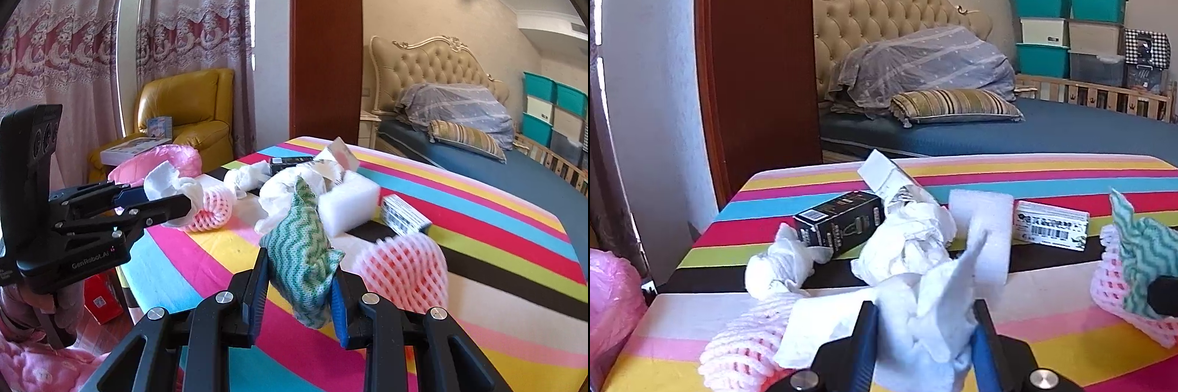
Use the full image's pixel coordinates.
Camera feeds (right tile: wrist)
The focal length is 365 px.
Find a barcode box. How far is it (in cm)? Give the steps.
Location: (1051, 225)
Edge pixels: (1048, 245), (1053, 206)
Apparent size = √((1053 − 1048)² + (245 − 206)²) = 39 px
Real size ≈ 3.9 cm
Depth = focal length × real size ÷ apparent size = 365 × 3.9 ÷ 39 = 36.5 cm
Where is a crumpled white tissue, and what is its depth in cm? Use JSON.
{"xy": [934, 336], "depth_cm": 10.0}
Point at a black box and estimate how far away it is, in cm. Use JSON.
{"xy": [839, 222], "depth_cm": 33.1}
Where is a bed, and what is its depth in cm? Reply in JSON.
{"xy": [1042, 131], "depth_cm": 144.1}
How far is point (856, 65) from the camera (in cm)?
170.6
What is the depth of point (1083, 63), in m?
3.049
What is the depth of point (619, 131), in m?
1.040
